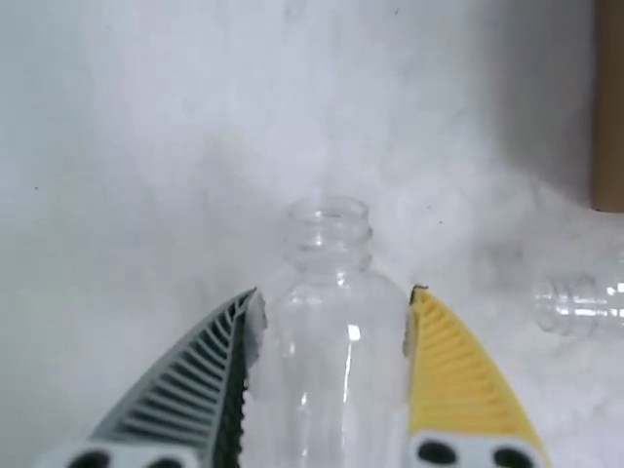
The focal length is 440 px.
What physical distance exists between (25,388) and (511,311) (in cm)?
18.4

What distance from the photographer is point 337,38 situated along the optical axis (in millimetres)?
163

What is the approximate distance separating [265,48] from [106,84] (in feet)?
0.206

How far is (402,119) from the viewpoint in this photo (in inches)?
6.32

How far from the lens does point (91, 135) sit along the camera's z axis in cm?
17.0

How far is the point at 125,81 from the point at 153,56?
15mm

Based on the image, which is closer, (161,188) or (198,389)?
(198,389)

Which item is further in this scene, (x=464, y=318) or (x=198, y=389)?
(x=464, y=318)

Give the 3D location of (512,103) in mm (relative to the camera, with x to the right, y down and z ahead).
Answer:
(71, -47, 158)

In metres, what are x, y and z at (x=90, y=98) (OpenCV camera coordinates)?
(-0.085, -0.052, 0.170)

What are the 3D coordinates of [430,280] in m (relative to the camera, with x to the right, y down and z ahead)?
(0.043, 0.017, 0.159)

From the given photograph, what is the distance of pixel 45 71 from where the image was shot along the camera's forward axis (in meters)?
0.171

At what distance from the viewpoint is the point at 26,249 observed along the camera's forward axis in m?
0.170

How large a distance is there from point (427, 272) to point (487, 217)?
2.9cm

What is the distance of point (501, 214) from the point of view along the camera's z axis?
0.158 metres

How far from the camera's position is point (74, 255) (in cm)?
16.9

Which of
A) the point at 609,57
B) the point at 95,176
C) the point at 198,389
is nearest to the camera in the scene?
the point at 198,389

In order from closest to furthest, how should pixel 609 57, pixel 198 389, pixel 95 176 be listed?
pixel 198 389, pixel 609 57, pixel 95 176

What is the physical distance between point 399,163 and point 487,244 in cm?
4.3

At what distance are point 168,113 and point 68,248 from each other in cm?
6.4

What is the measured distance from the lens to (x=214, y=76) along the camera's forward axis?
16.6 centimetres

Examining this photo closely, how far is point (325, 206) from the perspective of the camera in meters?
0.160
